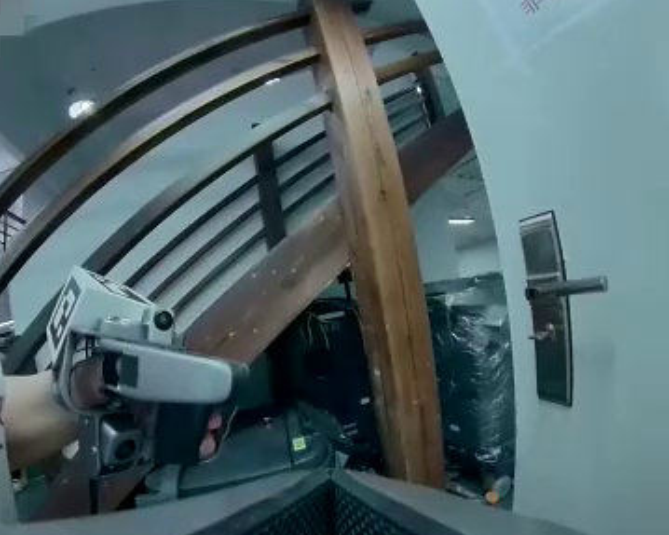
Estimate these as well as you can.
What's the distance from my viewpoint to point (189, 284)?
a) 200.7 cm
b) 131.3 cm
a

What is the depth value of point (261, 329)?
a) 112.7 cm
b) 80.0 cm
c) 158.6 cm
b

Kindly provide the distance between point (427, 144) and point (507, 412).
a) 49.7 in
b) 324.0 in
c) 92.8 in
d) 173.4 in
a

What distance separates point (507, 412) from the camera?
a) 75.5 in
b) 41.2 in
b

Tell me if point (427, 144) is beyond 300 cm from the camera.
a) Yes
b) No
b

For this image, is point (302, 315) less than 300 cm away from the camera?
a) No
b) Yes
b

